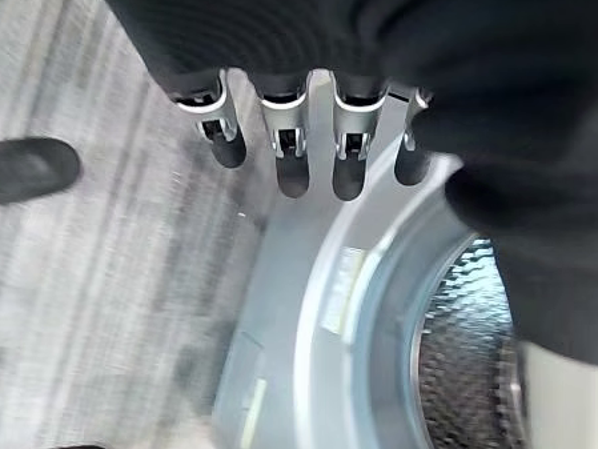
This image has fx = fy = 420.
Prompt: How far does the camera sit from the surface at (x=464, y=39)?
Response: 54mm

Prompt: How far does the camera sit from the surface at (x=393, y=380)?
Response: 372mm

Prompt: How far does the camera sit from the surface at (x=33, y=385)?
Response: 510mm

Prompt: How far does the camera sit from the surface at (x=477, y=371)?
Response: 601mm

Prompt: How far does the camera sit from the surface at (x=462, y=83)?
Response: 60mm

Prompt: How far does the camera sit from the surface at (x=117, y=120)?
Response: 515mm

